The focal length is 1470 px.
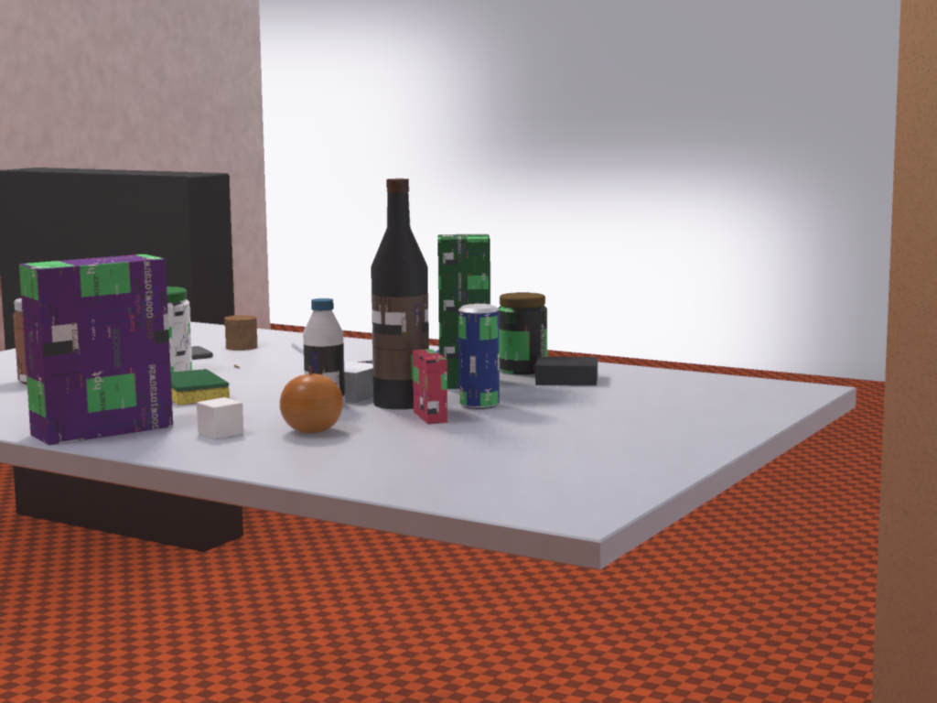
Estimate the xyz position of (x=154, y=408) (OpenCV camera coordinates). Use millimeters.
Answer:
(-393, 72, 1843)

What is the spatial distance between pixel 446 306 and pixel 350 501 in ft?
1.880

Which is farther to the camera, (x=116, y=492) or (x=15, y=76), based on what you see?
(x=15, y=76)

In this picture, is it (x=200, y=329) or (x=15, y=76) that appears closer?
(x=200, y=329)

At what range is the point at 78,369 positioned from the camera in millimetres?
1779

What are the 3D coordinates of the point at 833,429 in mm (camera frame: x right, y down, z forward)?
(1344, 288, 5428)

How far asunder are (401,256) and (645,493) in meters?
0.540

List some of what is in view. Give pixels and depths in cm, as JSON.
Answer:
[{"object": "bottle", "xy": [397, 304], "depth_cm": 192.1}, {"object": "can", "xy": [479, 356], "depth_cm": 192.6}]

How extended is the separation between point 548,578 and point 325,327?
2.035 m

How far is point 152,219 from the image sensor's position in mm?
3978

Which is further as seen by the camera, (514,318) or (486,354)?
(514,318)

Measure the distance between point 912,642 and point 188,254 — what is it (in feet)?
7.091

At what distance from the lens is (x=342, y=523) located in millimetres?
1542

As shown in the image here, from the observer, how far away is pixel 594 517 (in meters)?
1.457

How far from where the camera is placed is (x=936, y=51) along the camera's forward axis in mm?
2440

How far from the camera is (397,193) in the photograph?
1919 mm

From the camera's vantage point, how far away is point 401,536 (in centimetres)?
419.9

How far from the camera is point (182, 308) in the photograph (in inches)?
84.74
